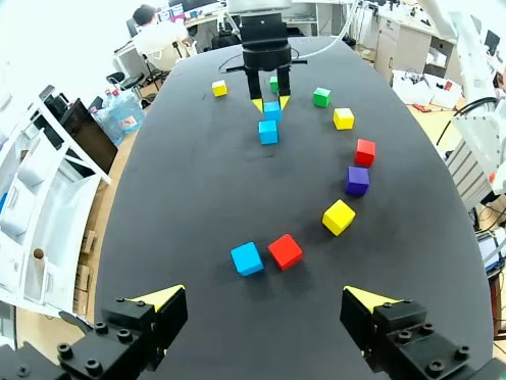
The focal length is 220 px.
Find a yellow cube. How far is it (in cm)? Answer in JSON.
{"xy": [338, 217], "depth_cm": 26.1}
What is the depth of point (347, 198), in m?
0.30
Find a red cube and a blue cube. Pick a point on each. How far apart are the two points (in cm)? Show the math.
Red cube: pixel (286, 251), depth ≈ 25.1 cm
Blue cube: pixel (247, 259), depth ≈ 25.3 cm
Difference across the image ≈ 4.7 cm
Depth difference = 25.3 - 25.1 = 0.2 cm
Distance = sqrt(difference across the image^2 + depth difference^2) = sqrt(4.7^2 + 0.2^2) = 4.7 cm
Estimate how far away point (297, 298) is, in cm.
25.0
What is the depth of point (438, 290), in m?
0.21
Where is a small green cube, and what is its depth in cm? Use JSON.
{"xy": [321, 94], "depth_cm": 38.7}
